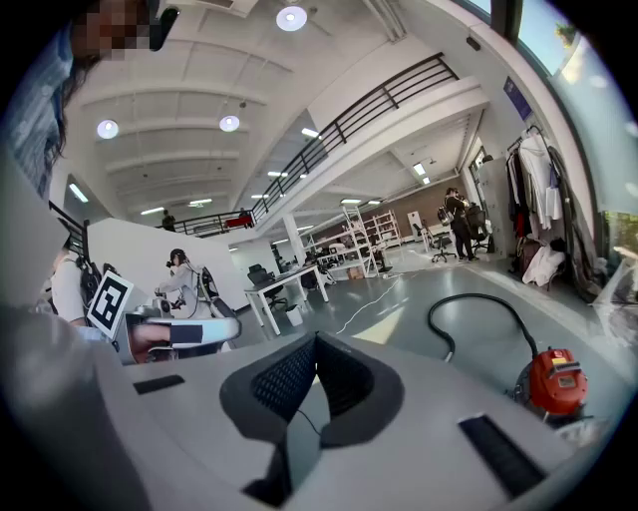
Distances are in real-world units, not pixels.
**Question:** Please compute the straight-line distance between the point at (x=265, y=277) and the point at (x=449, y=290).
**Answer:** approx. 3.36 meters

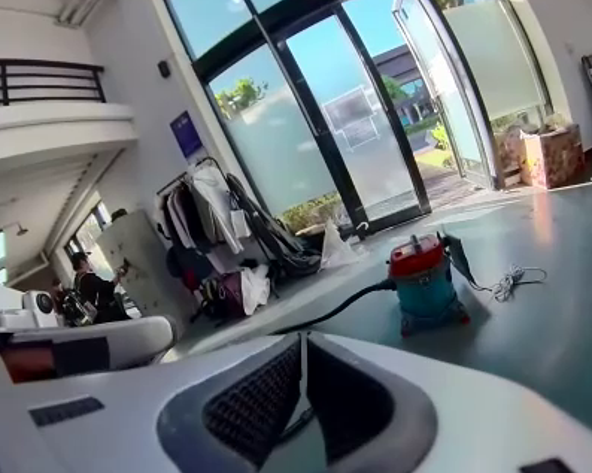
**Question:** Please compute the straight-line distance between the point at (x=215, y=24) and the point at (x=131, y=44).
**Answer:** approx. 1.15 meters

